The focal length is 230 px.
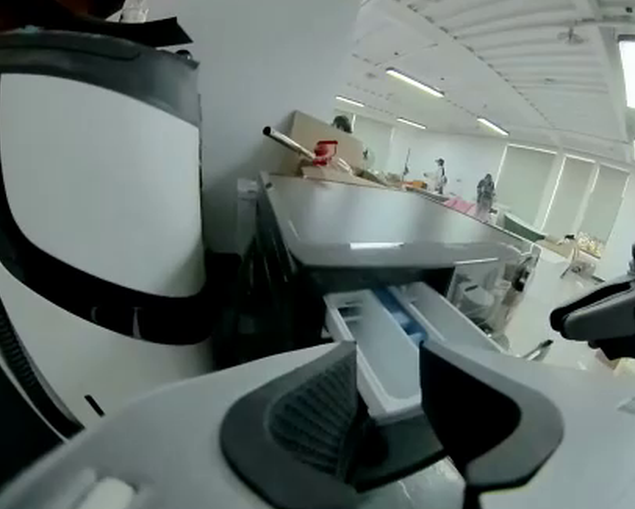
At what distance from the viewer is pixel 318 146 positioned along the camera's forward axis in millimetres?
1045

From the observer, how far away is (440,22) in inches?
65.27

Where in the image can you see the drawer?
(385, 357)

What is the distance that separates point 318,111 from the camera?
1.51 meters

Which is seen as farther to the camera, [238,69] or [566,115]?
[566,115]

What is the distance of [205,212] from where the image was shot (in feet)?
5.20

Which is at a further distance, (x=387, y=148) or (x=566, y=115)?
(x=387, y=148)

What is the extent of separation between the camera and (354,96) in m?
5.07

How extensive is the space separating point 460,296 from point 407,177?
6744mm

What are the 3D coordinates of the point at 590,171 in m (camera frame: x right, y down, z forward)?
(6.058, -1.796, 2.844)

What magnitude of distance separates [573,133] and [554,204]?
6.106 feet

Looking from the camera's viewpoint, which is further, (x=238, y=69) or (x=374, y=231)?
(x=238, y=69)

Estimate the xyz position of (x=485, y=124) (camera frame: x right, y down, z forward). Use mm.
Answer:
(3730, -3016, 3995)

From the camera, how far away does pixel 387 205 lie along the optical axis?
0.55 meters

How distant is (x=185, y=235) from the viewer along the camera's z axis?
38.6 centimetres

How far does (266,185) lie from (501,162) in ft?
20.89

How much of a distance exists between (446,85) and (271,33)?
12.686 ft

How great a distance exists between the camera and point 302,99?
143.2cm
